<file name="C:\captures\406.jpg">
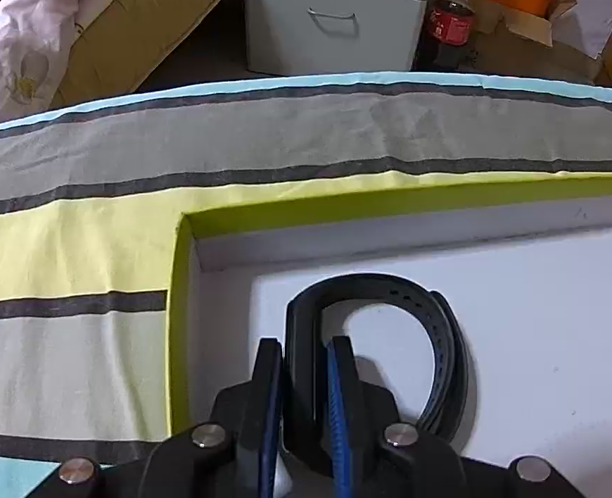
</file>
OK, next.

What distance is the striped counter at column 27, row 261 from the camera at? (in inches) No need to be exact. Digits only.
6

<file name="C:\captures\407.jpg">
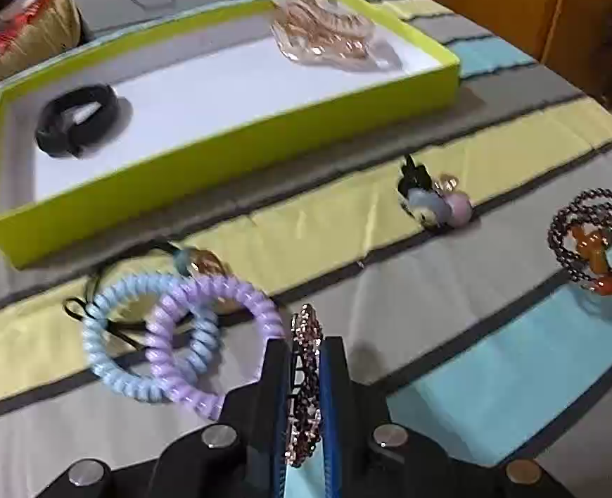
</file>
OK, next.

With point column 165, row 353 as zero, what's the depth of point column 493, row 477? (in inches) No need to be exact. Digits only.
-3

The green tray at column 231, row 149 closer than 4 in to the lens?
No

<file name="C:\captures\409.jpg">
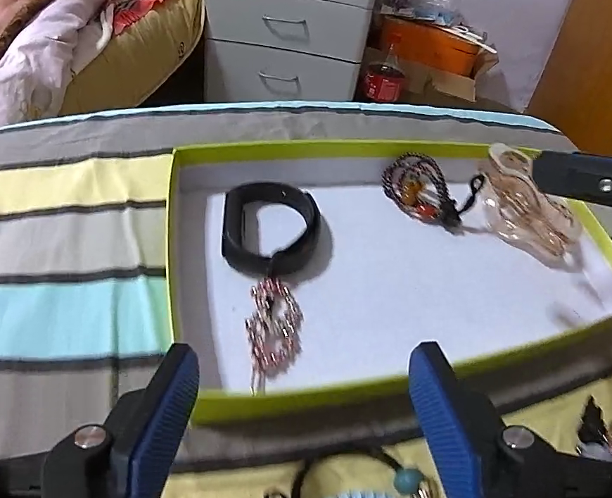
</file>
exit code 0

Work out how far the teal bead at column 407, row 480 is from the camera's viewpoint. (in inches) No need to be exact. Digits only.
6

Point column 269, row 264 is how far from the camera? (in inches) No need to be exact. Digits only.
8

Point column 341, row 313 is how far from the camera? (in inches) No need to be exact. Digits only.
9

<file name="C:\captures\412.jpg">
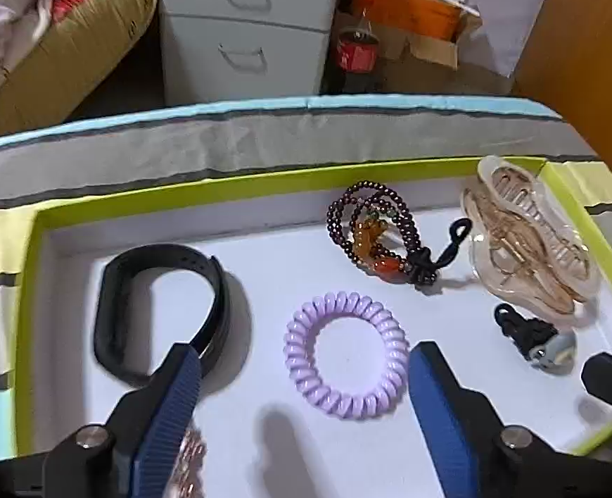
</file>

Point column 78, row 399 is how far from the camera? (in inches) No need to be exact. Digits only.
6

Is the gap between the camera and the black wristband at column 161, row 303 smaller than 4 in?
No

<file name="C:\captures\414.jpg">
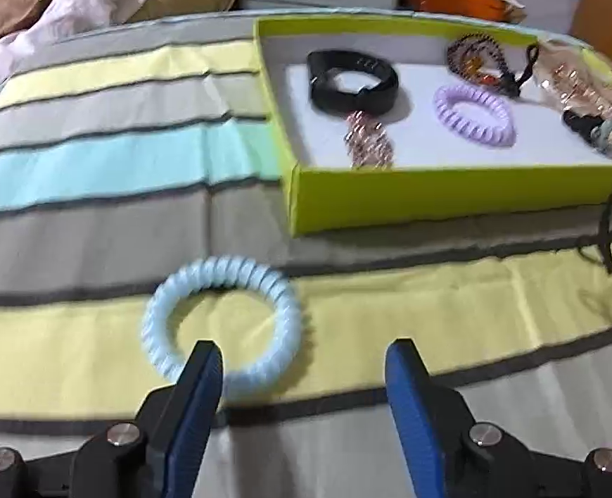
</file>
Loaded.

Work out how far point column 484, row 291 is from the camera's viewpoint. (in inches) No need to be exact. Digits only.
7

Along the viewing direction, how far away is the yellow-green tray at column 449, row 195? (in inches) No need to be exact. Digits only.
7

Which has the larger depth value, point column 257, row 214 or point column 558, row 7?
point column 558, row 7

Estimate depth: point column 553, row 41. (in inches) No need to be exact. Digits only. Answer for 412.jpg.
38

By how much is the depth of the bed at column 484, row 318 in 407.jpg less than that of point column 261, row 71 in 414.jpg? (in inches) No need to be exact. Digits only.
1

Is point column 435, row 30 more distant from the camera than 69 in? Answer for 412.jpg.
No

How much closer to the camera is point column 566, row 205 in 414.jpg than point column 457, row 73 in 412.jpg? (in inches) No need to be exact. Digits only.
43

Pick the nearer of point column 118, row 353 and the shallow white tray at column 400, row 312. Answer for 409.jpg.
point column 118, row 353

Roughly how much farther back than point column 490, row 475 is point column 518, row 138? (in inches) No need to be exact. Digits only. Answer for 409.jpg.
12

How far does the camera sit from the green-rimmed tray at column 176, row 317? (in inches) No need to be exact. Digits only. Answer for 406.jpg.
4

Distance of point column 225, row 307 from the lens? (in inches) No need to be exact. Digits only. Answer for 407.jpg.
7

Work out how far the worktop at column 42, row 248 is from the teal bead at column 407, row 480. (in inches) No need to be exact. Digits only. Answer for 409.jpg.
9

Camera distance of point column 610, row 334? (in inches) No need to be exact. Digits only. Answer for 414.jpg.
6

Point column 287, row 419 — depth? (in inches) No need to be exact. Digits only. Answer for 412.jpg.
6

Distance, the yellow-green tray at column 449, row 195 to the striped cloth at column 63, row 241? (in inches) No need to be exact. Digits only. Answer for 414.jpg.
7

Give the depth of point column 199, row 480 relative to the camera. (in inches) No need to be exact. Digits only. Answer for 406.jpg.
3

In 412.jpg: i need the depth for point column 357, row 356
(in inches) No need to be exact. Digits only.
7

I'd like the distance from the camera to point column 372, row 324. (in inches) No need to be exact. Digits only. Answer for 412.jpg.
7

